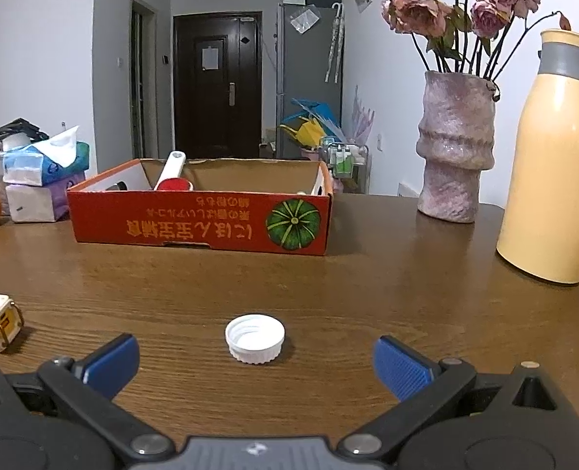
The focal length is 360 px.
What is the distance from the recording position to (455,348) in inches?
10.10

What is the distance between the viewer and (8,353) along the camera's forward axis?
210mm

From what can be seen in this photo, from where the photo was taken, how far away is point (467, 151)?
499 mm

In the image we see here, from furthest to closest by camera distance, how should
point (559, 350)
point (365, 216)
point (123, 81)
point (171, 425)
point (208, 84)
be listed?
point (208, 84) > point (123, 81) > point (365, 216) > point (559, 350) > point (171, 425)

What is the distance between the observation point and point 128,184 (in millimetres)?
545

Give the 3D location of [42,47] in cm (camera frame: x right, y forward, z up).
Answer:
(-193.7, 212.8, 156.3)

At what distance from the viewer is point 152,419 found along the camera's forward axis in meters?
0.181

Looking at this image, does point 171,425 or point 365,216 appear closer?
point 171,425

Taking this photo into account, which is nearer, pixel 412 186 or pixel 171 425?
pixel 171 425

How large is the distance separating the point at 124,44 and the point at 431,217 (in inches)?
133.54

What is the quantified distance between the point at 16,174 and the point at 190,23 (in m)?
4.570

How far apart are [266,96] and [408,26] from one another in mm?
4422

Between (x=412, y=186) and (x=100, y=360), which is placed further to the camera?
(x=412, y=186)

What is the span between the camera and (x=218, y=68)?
4.319 m

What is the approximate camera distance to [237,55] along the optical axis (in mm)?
4275

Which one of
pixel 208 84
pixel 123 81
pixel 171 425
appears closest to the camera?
pixel 171 425

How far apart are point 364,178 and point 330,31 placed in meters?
1.512

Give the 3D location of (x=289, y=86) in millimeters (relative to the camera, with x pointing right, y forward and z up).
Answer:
(19, 2866, 1250)

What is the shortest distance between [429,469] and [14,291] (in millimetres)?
397

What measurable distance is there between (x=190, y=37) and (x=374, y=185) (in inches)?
142.05

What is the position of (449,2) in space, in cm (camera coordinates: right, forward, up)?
(54.4, 92.8, 77.0)

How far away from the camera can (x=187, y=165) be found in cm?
60.2

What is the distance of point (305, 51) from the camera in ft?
9.078
